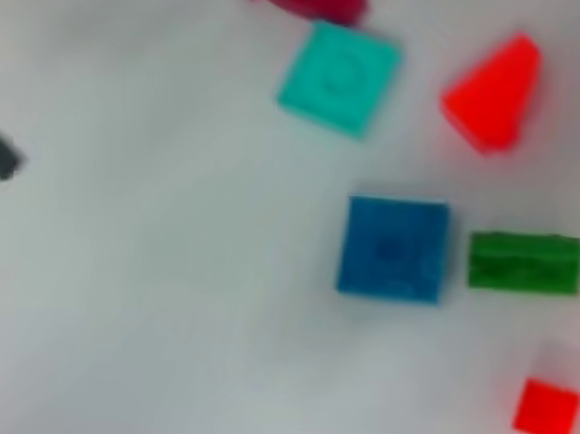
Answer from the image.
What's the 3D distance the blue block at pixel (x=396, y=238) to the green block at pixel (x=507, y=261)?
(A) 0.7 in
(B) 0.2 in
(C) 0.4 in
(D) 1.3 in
(D) 1.3 in
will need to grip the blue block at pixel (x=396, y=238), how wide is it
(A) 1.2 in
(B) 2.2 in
(A) 1.2 in
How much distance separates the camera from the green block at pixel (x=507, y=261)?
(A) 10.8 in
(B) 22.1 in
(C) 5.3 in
(A) 10.8 in
